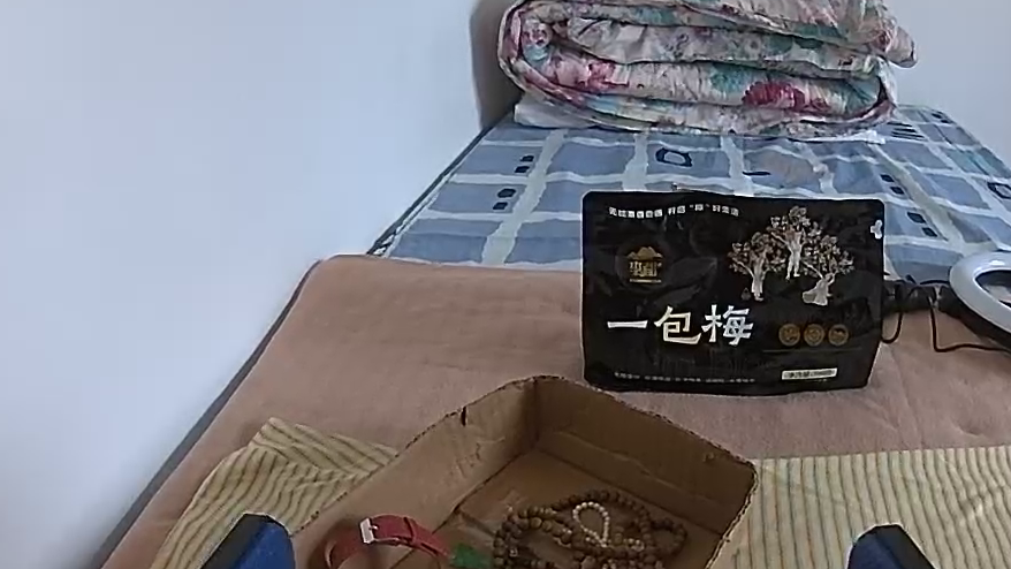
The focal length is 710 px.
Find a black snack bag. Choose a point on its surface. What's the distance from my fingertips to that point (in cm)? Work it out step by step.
Where the fingertips would meet: at (561, 513), depth ≈ 13.1 cm
Black snack bag: at (731, 291), depth ≈ 52.3 cm
Ahead = object depth − fingertip depth = 52.3 − 13.1 = 39.2 cm
Right of the fingertips ≈ 12.7 cm
Down from the fingertips ≈ -6.2 cm
Straight-line distance = √(ahead² + right² + down²) = √(39.2² + 12.7² + (-6.2)²) = 41.7 cm
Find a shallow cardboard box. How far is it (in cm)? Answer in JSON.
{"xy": [666, 435], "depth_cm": 41.0}
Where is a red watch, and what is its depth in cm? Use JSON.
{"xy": [384, 566], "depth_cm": 37.7}
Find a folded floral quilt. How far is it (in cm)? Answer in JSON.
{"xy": [706, 42], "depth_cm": 114.7}
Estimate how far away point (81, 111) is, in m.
0.355
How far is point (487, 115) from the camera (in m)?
1.318
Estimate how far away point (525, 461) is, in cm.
46.0
